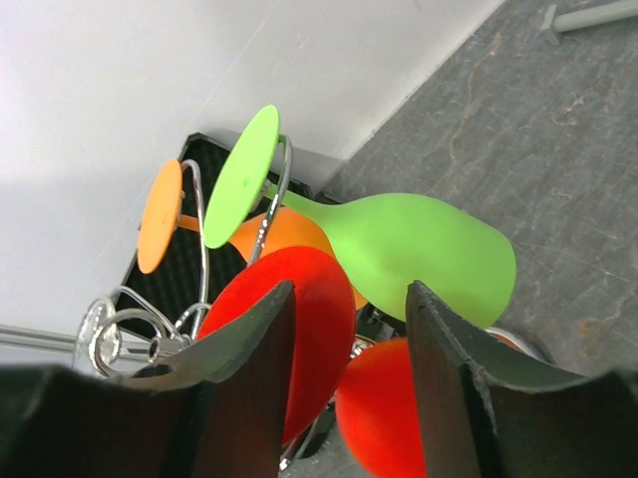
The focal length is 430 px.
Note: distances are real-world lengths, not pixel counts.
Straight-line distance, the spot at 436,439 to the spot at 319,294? around 2.4 inches
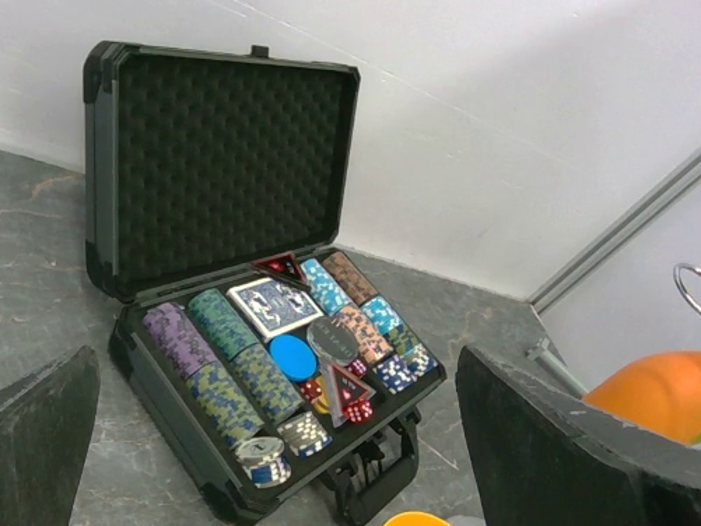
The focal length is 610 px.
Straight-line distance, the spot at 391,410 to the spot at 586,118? around 20.0 inches
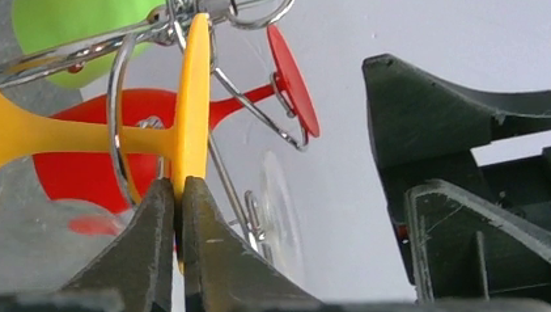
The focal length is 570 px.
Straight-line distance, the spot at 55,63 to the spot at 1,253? around 13.9 inches
